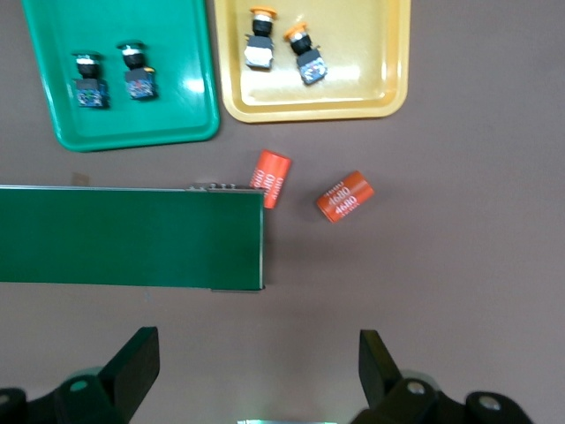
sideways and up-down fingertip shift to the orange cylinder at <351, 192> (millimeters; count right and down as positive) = 116, -50
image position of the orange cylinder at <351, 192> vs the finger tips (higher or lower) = higher
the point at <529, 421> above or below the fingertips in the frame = below
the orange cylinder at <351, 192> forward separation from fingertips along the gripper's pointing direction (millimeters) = 361
